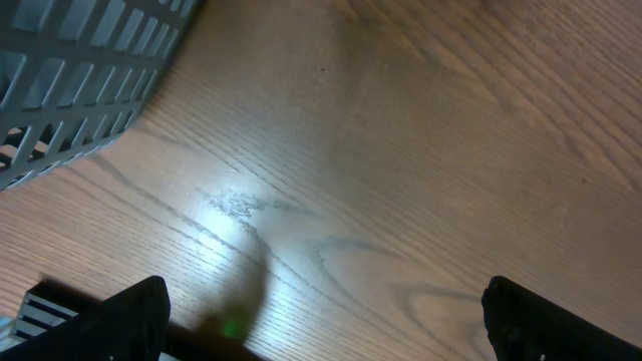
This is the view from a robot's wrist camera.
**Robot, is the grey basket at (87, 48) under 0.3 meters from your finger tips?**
yes

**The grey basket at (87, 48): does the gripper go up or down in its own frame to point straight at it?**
up

